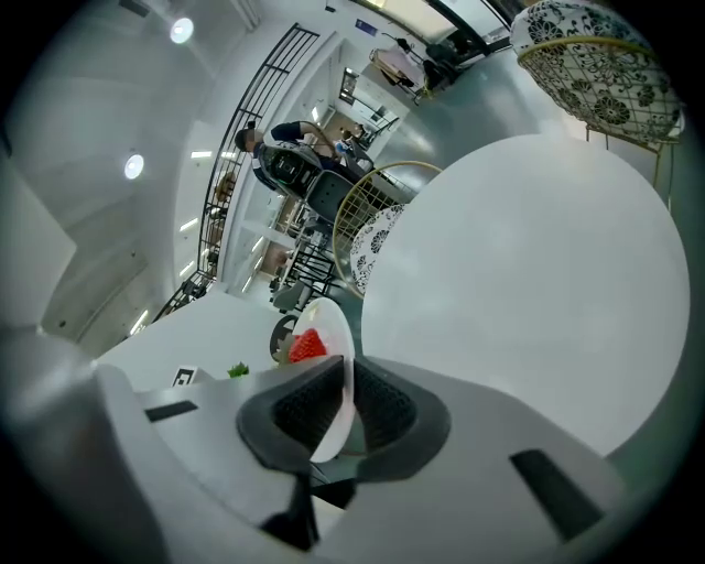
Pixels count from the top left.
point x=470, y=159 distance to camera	0.24 m
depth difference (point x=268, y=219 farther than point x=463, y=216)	4.53 m
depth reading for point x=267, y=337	2.86 m
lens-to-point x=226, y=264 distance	4.91 m
